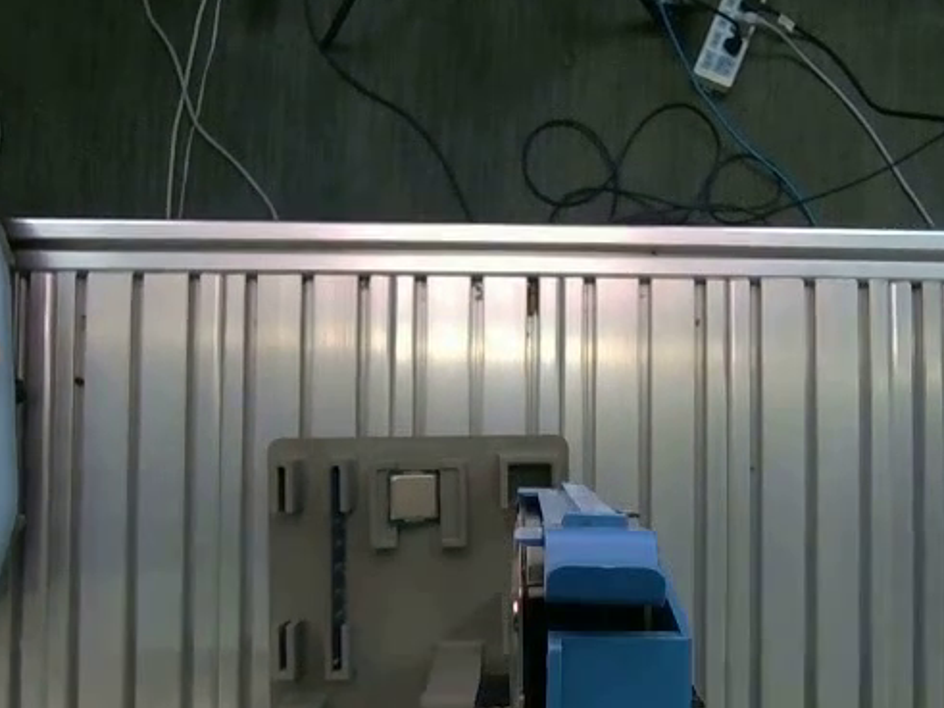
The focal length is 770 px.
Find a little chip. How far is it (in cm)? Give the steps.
Position in the image: (416, 497)
Opposite edges: (414, 474), (414, 522)
Size in the image = 522 - 474 = 48 px
Real size: about 3.3 cm
Depth = focal length * real size / size in the image = 770 * 3.3 / 48 = 52.9 cm
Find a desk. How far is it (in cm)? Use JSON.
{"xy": [843, 526], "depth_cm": 54.5}
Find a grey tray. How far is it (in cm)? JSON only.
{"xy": [306, 583], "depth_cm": 52.3}
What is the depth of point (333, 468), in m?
0.513
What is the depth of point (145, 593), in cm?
53.0
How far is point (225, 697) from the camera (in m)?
0.529
